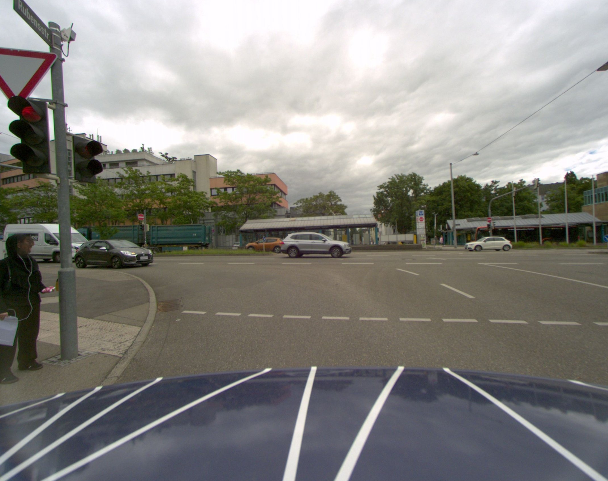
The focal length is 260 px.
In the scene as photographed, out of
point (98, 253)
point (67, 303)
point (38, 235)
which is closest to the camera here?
point (67, 303)

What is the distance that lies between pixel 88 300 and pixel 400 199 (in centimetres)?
7168

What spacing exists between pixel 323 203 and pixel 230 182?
17027mm

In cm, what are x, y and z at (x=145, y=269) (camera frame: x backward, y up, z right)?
(-1316, -144, -782)

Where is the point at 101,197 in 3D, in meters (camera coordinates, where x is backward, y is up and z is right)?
(-26.08, 4.23, -19.71)

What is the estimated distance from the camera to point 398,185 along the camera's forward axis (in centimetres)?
7368

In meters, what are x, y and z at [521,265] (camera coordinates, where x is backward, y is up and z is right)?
(-10.12, -1.02, 8.87)

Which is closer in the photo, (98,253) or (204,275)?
(204,275)

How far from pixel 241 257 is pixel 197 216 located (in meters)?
26.5

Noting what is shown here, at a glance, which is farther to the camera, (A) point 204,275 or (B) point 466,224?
(B) point 466,224

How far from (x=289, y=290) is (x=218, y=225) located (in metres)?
40.7

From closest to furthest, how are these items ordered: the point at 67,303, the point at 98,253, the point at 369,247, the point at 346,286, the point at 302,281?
the point at 67,303 < the point at 346,286 < the point at 302,281 < the point at 98,253 < the point at 369,247

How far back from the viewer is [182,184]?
47.0 m

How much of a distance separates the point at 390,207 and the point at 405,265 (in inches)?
2820

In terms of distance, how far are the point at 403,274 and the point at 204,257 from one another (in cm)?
1621

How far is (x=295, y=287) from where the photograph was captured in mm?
7925

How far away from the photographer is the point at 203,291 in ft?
25.2

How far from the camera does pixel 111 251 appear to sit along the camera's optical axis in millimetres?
12994

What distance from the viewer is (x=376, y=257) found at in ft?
53.1

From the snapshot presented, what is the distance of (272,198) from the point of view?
152ft

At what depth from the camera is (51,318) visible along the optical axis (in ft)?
10.7

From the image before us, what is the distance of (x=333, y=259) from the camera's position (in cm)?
1481

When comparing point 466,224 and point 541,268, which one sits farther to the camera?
point 466,224
